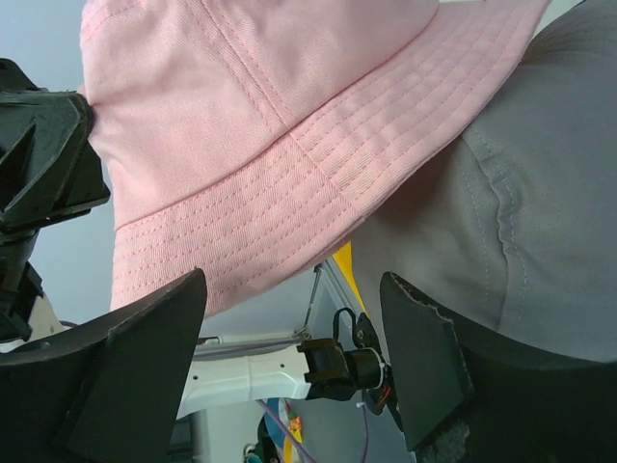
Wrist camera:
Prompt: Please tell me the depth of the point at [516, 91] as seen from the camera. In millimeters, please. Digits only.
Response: 145

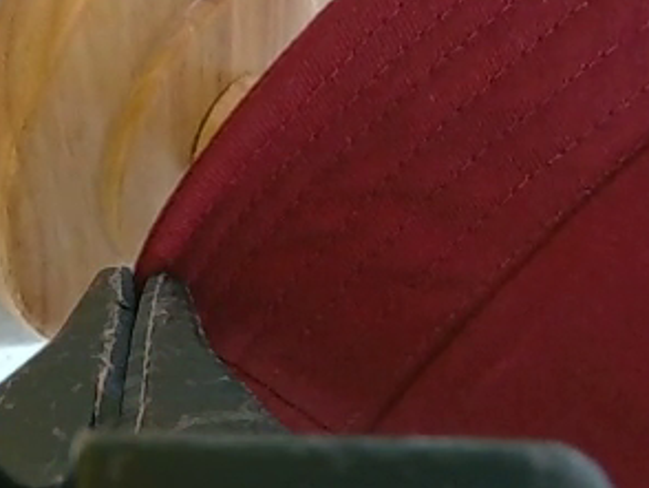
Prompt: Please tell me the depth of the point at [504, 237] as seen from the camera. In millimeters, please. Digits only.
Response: 155

